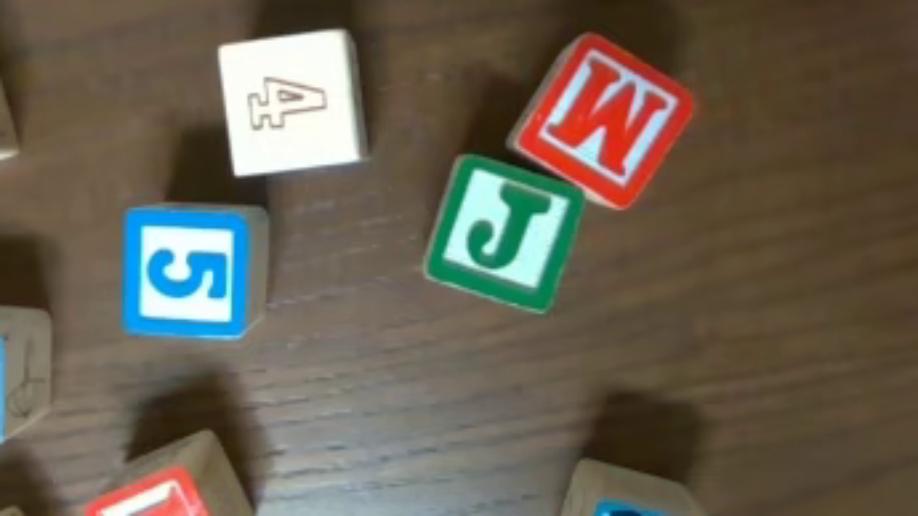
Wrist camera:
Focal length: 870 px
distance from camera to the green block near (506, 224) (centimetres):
19.7
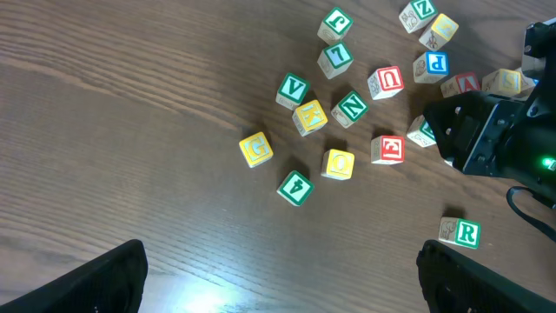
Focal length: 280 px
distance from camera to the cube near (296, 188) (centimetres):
31.8
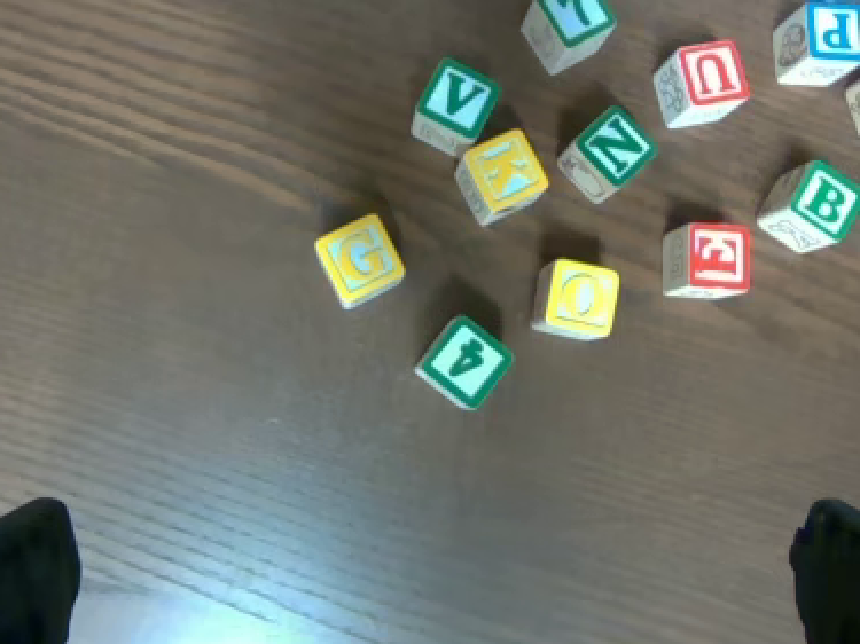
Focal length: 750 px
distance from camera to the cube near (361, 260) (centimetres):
32.0
